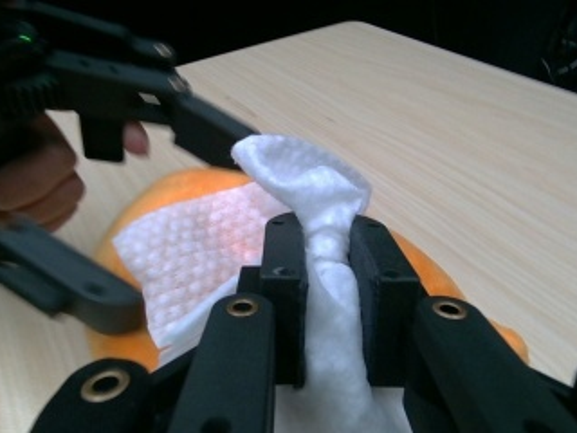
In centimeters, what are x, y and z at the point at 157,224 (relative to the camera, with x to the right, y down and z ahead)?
(-3.7, 0.2, 10.9)

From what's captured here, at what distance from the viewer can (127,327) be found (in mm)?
84

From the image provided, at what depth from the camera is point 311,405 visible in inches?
3.02

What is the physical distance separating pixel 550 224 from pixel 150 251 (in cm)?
29.1

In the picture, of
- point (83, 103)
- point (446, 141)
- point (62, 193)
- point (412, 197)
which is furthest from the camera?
point (446, 141)

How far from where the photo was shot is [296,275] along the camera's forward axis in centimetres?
7.4

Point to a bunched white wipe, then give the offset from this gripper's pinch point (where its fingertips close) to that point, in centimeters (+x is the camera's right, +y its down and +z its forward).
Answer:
(307, 193), offset (-0.2, -1.2, -1.2)

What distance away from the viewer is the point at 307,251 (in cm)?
9.5

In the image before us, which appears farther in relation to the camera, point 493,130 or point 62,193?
point 493,130

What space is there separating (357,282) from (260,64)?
0.48m

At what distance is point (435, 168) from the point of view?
1.105ft

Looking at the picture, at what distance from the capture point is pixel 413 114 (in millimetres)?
408

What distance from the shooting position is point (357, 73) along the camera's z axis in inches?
19.14

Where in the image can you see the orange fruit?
[190,184]

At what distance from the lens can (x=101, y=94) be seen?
0.15m

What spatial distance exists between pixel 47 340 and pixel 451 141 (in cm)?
35.5

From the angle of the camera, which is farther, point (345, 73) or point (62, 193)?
point (345, 73)

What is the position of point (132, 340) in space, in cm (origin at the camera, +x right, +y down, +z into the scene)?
(-3.7, 2.9, 9.2)

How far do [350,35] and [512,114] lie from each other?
285mm
